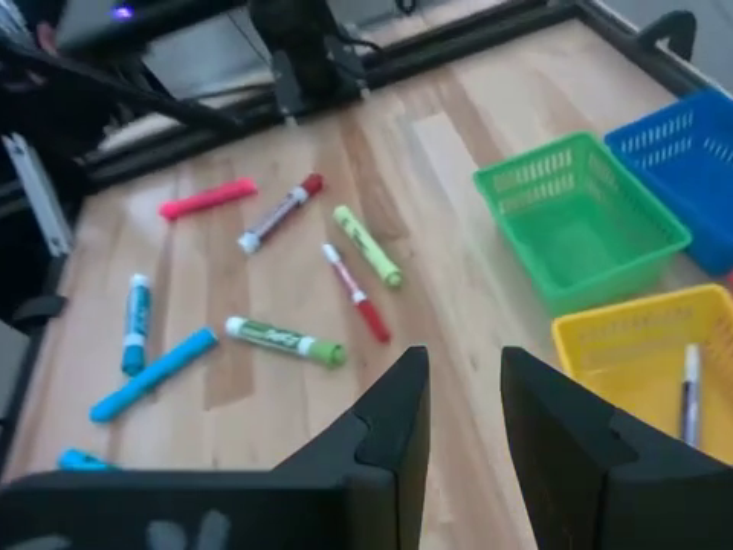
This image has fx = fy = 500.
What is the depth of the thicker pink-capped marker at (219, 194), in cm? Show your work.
Physical span ≈ 11.8 cm
Edge pixels: (161, 214), (254, 183)
Span in the image = √((254 - 161)² + (214 - 183)²) = 98 px
Distance = focal length × physical span / span in the image = 500 × 11.8 / 98 = 60.2 cm
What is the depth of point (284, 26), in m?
0.589
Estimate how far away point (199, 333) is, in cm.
45.1
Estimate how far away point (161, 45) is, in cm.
98.8
